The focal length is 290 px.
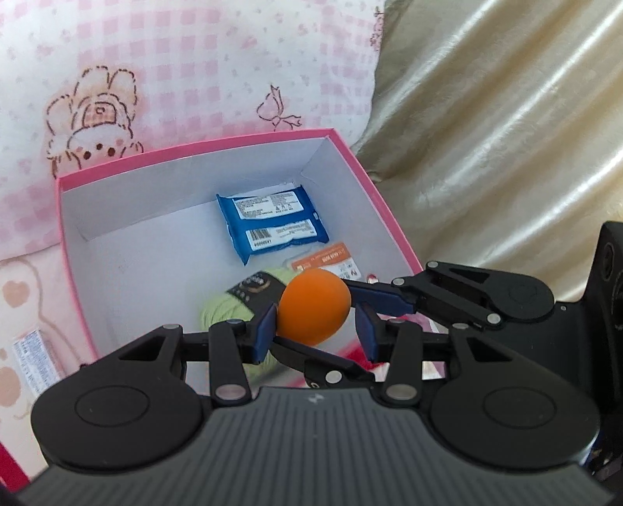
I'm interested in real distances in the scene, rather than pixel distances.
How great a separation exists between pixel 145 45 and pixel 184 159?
12.5 cm

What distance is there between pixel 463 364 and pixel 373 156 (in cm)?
73.2

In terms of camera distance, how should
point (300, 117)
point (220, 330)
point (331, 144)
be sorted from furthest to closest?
point (300, 117), point (331, 144), point (220, 330)

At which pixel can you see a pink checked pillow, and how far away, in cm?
(175,70), 22.5 cm

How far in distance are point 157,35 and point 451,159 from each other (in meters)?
0.57

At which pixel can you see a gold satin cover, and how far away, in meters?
(506,136), 0.451 meters

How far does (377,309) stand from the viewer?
0.551 feet

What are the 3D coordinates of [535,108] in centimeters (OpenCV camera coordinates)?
(41.3, -24.5, 38.6)

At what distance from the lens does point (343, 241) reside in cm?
35.5

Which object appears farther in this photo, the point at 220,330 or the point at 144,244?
the point at 144,244

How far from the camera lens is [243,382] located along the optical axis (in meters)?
0.06

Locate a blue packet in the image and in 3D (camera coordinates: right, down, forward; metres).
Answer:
(273,218), at (-0.047, -0.025, 0.332)

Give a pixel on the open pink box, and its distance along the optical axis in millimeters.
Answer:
(362,171), 304 millimeters

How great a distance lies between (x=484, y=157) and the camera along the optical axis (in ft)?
1.64

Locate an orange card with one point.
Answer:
(323, 261)

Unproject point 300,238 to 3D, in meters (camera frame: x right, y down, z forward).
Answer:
(-0.016, -0.002, 0.334)

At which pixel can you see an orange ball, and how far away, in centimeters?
(314, 308), 15.0 centimeters

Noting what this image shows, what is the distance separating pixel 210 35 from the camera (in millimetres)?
227

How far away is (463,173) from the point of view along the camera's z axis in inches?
21.29

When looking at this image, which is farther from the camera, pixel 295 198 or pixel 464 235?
pixel 464 235

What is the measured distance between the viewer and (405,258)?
0.29 meters

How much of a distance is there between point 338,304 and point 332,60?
34.0cm

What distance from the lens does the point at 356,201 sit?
0.32m
